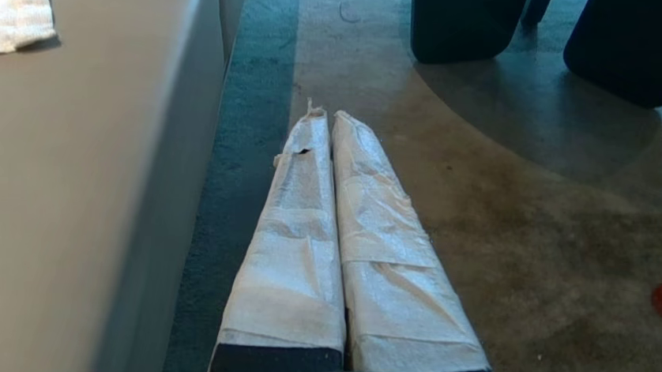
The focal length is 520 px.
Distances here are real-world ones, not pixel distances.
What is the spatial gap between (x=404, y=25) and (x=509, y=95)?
34.1 cm

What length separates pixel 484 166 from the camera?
1054 millimetres

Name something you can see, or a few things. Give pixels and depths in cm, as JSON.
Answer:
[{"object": "sofa", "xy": [89, 125], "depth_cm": 45.4}]

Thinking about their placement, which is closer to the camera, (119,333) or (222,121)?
(119,333)

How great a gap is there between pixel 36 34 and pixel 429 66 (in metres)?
0.931

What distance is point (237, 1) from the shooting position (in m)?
0.942

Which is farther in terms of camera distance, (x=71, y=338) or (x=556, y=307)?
(x=556, y=307)

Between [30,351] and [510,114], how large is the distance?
105.3 cm

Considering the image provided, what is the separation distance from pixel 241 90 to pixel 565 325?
2.556 ft

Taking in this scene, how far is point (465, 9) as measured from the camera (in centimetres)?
113.2

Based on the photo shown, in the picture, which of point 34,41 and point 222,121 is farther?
point 222,121

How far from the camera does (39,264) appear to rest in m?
0.367

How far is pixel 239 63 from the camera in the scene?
3.973 ft

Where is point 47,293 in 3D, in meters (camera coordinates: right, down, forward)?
(-0.206, 0.079, 0.357)

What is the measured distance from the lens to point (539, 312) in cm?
86.6

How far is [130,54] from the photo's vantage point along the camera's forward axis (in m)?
0.524

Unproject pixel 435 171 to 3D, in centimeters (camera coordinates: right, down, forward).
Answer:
(20.4, -2.8, 103.6)

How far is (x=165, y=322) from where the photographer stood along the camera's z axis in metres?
0.561
